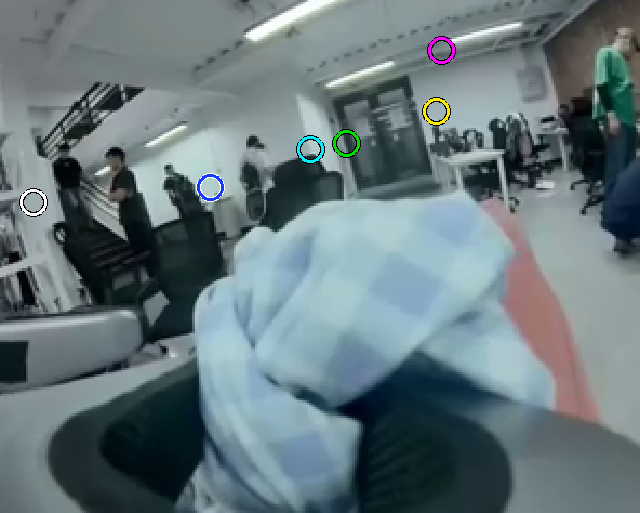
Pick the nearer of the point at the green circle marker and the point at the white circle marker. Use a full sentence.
In the depth comparison of the point at the green circle marker and the point at the white circle marker, the closer one is the point at the white circle marker.
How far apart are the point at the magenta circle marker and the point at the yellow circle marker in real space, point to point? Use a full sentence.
As the crow flies, the point at the magenta circle marker to the point at the yellow circle marker is 1.06 m.
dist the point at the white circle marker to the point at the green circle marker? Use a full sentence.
A string stretched from the point at the white circle marker to the point at the green circle marker would measure 4.60 m.
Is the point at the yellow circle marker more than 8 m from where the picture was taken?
no
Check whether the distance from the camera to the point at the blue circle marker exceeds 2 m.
yes
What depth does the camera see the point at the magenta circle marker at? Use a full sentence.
The camera is separated from the point at the magenta circle marker by 4.01 m.
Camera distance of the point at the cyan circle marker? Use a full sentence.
The point at the cyan circle marker appears at a camera distance of 4.15 m.
